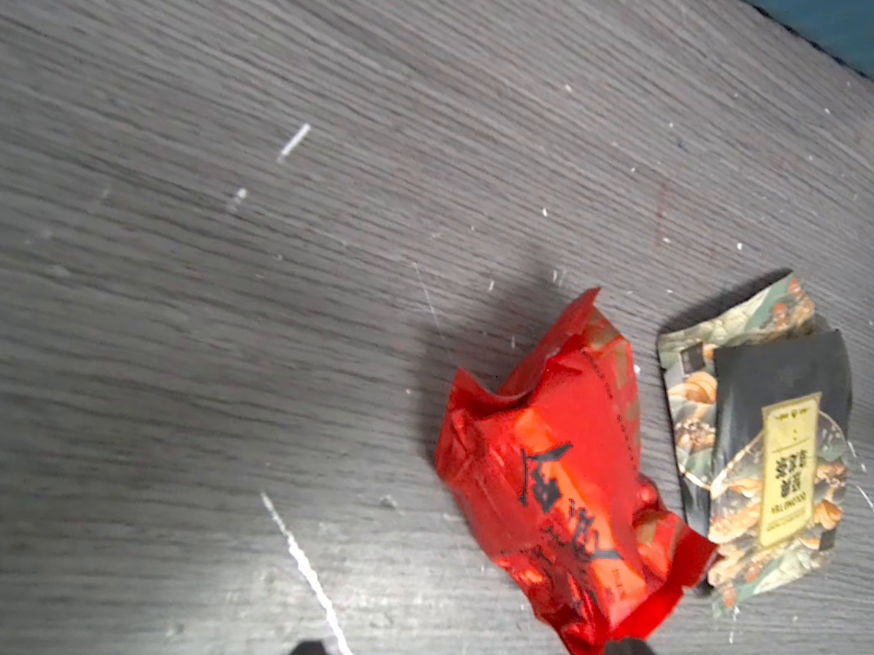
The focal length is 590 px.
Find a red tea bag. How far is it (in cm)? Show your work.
Location: (540, 446)
Edges: (480, 545), (639, 455)
Span in the image = √((639 − 480)² + (545 − 455)²) = 183 px
True span ≈ 4.5 cm
Distance = focal length × true span / span in the image = 590 × 4.5 / 183 = 14.5 cm
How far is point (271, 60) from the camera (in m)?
0.126
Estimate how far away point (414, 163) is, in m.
0.144
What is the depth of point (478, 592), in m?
0.162
